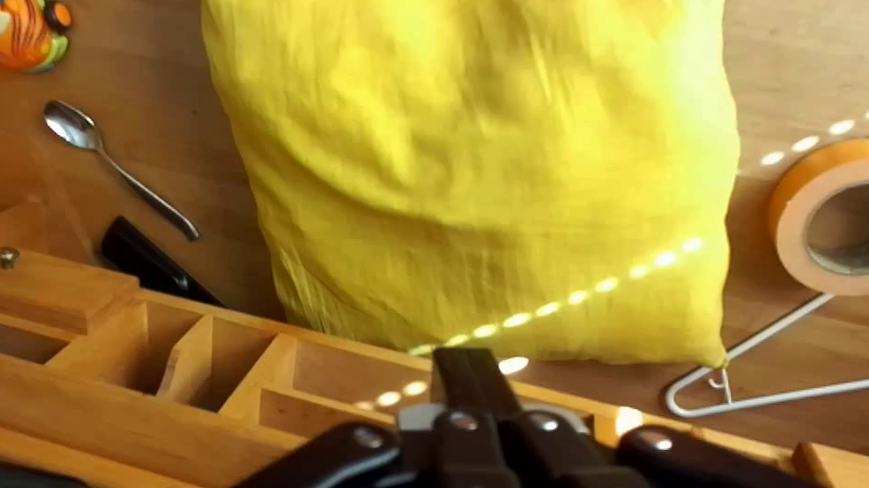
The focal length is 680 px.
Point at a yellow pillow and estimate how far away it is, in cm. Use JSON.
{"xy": [485, 127], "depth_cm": 50.0}
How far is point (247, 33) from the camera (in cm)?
52.6
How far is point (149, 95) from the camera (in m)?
0.700
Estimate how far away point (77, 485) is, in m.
0.338
